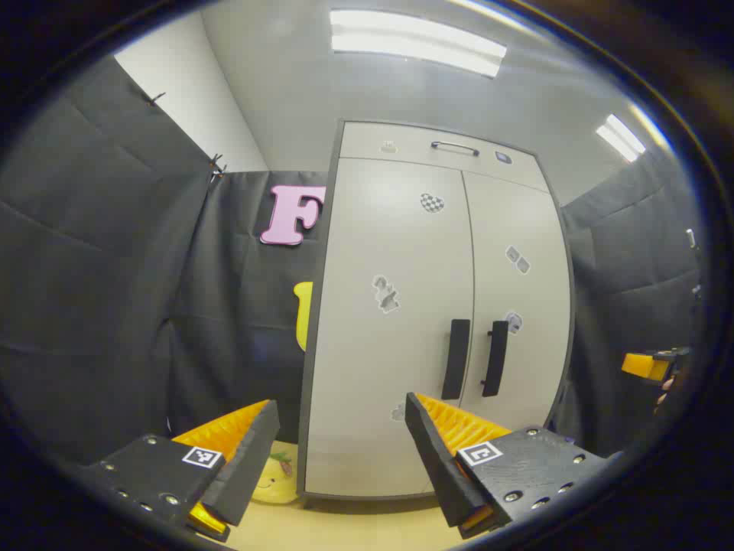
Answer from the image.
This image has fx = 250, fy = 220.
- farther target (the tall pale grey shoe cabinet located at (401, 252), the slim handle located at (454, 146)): The slim handle.
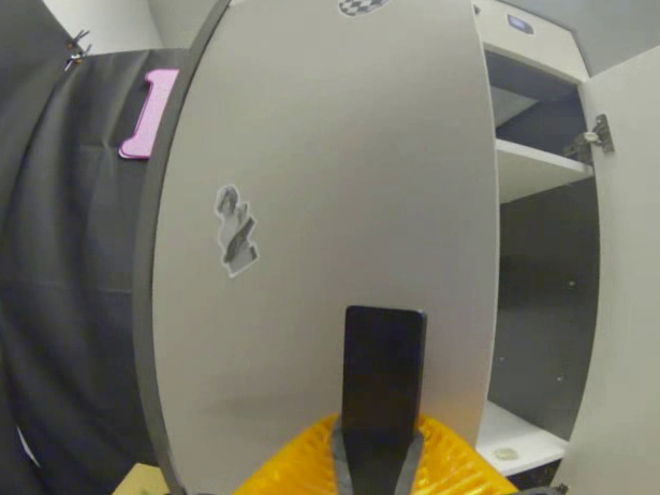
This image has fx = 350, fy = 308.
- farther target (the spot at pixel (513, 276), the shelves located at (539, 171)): The spot at pixel (513, 276).
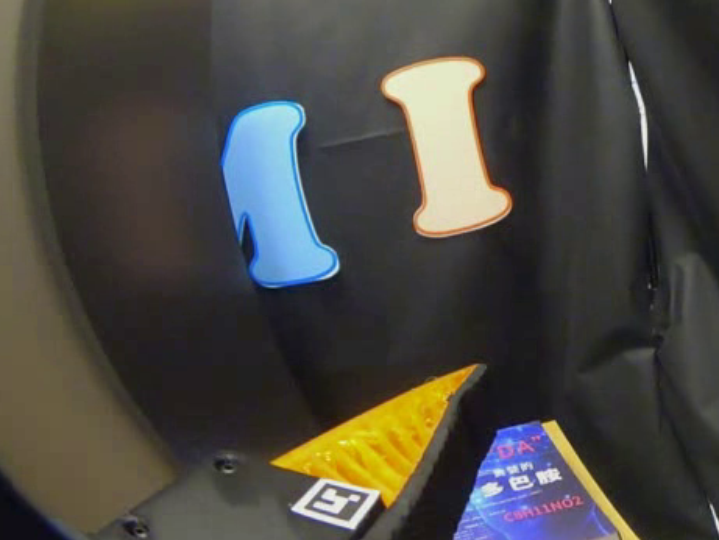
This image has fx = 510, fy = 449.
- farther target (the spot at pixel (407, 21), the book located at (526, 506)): The spot at pixel (407, 21).
